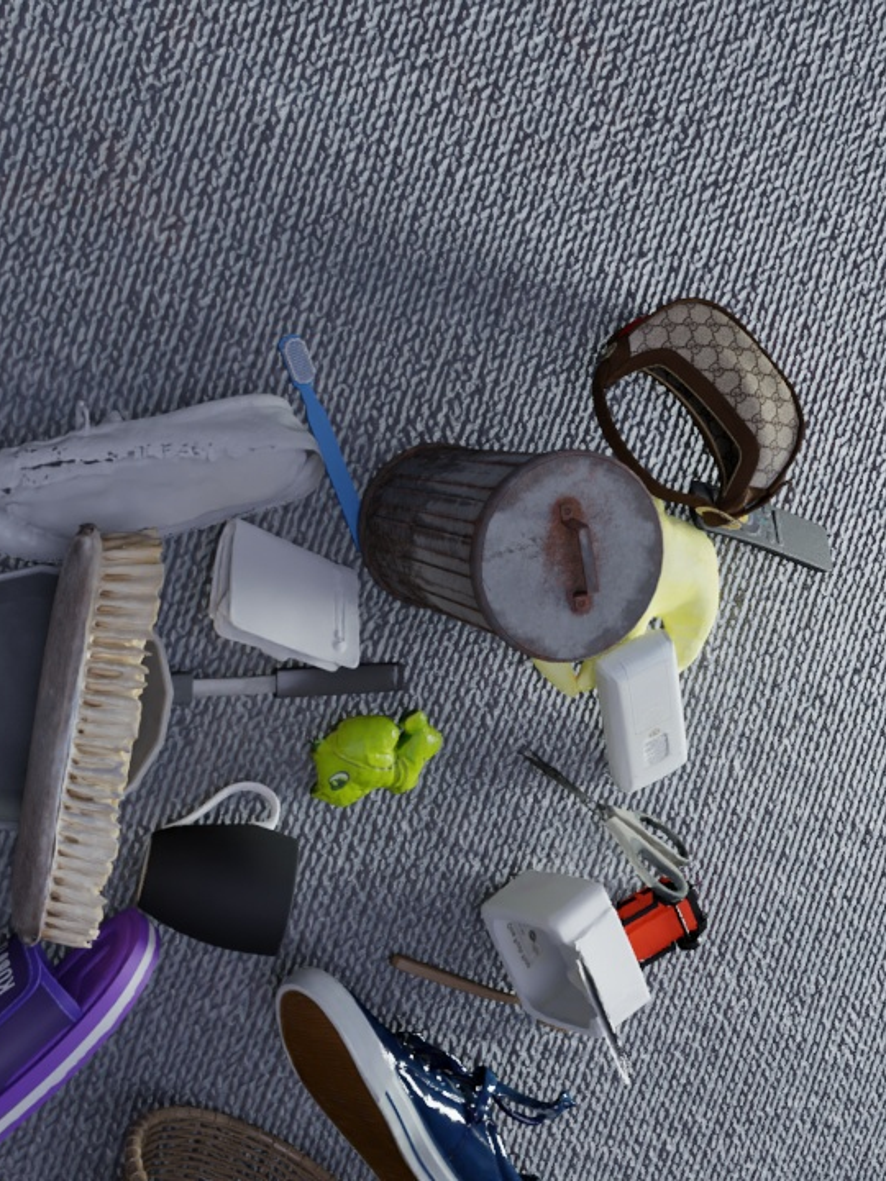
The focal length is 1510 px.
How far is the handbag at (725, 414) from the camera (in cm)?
108.7
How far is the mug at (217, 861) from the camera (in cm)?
104.5
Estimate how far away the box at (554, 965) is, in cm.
106.9
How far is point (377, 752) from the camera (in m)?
1.06
